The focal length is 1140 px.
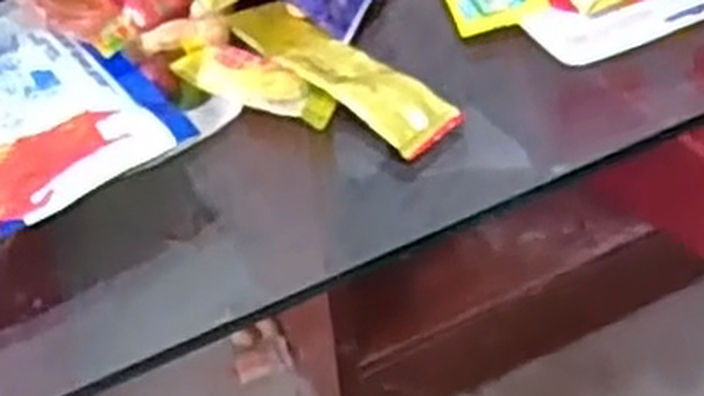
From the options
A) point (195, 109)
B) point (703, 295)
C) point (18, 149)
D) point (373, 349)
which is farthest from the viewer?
point (703, 295)

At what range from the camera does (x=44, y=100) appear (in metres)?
0.444

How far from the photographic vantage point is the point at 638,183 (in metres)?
0.839

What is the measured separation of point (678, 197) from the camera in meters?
0.825

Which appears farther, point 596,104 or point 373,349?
point 373,349

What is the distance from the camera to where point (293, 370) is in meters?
0.933

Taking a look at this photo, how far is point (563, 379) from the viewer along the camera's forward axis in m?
0.910

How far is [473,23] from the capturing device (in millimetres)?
491

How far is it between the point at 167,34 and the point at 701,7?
0.221 metres

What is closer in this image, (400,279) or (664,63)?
(664,63)

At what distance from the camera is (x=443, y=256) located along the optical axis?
33.74 inches

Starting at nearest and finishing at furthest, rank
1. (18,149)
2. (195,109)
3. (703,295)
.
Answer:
(18,149) < (195,109) < (703,295)

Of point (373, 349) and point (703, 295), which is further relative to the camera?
point (703, 295)

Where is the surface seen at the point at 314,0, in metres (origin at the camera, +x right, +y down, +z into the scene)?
(-0.016, -0.084, 0.483)

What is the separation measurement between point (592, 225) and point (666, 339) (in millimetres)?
139

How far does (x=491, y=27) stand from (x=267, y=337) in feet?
1.682

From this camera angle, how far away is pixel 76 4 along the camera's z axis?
0.484 m

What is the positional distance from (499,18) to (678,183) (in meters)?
0.377

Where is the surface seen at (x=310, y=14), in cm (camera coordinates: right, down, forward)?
(-1.8, -7.8, 48.4)

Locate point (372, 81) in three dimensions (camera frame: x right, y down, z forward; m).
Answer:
(0.008, -0.048, 0.465)

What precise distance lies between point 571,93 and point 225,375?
51.9 centimetres

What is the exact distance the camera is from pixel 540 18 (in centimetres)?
48.4
